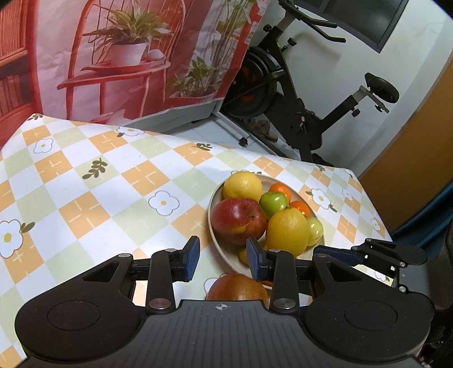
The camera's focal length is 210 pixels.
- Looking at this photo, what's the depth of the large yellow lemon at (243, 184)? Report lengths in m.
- 0.283 m
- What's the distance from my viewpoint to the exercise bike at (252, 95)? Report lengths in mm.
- 1195 mm
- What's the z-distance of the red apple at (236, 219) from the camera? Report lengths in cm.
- 23.4 cm
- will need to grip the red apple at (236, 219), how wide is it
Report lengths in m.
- 0.067 m
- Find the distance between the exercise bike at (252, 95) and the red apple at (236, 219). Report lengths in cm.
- 115.9 cm
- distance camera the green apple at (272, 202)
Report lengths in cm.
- 29.3 cm
